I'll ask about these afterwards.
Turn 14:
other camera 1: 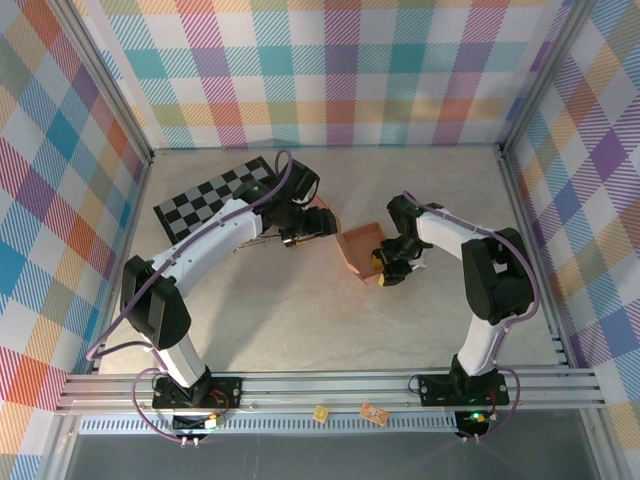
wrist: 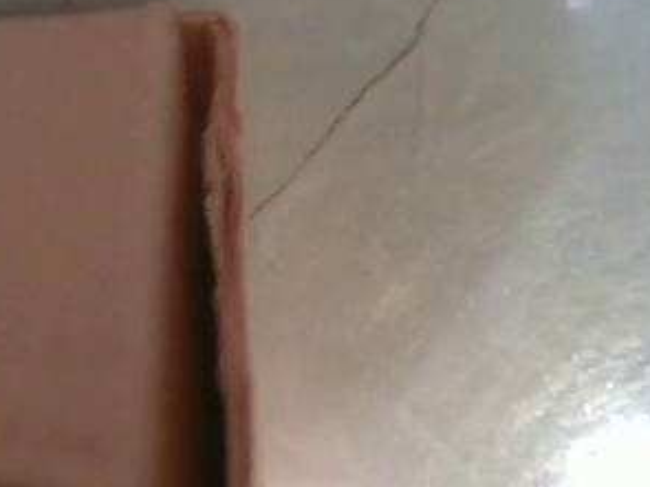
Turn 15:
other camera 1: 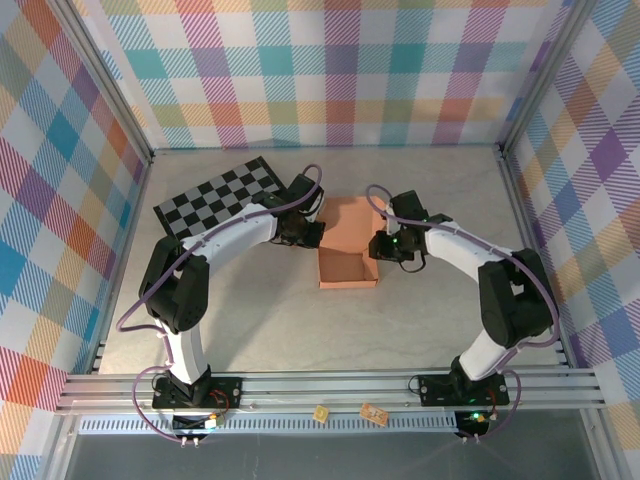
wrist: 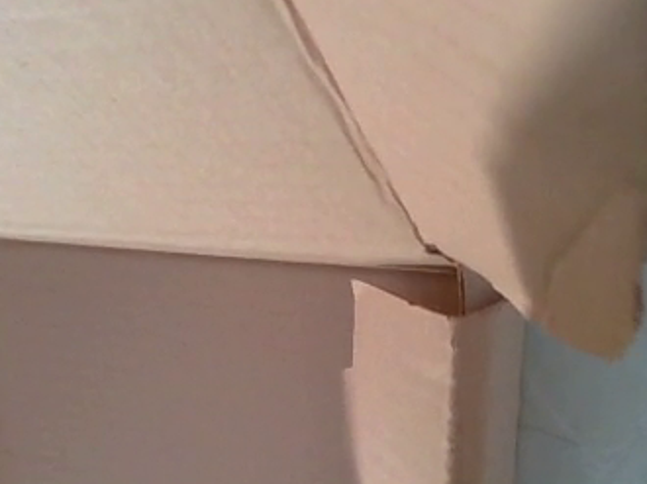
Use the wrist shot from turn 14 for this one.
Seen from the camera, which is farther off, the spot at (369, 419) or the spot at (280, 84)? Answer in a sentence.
Ranking the spot at (369, 419) and the spot at (280, 84) by depth, the farther comes out as the spot at (369, 419).
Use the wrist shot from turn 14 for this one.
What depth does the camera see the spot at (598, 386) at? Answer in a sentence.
The spot at (598, 386) is at a depth of 3.9 inches.
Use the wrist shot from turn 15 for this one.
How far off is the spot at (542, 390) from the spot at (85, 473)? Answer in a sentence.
A string stretched from the spot at (85, 473) to the spot at (542, 390) would measure 4.6 inches.
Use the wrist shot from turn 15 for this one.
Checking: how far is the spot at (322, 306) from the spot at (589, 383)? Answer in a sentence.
Going straight from the spot at (322, 306) to the spot at (589, 383) covers 2.1 inches.
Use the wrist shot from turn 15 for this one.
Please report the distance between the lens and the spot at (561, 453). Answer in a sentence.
The spot at (561, 453) sits 5.2 inches from the camera.
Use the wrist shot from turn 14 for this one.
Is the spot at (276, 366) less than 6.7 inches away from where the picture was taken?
Yes.
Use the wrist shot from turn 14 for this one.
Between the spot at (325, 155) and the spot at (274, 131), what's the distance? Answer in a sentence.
The distance of the spot at (325, 155) from the spot at (274, 131) is about 0.2 inches.
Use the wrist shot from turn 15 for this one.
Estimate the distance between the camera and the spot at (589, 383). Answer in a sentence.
The depth at the spot at (589, 383) is 5.1 inches.
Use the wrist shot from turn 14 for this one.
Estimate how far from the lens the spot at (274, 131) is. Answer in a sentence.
Measured from the camera, the spot at (274, 131) is 2.8 inches away.
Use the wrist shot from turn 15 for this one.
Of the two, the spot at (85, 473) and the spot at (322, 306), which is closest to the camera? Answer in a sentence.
Of the spot at (85, 473) and the spot at (322, 306), nearest the camera position is the spot at (322, 306).
